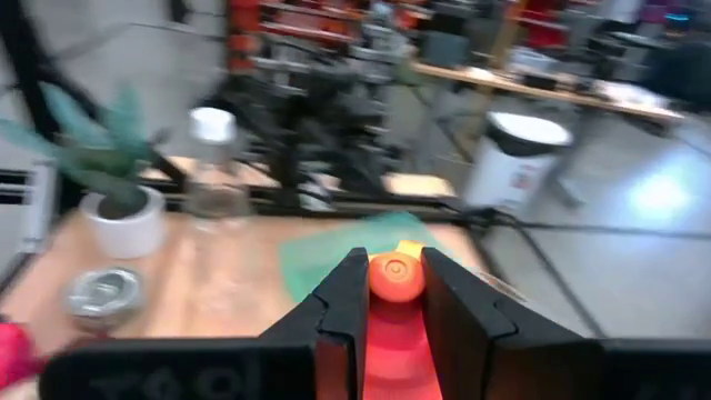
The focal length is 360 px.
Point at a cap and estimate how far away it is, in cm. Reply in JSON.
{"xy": [213, 128], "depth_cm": 34.6}
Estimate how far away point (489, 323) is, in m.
0.061
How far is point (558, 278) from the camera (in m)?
2.011
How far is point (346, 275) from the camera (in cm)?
8.4
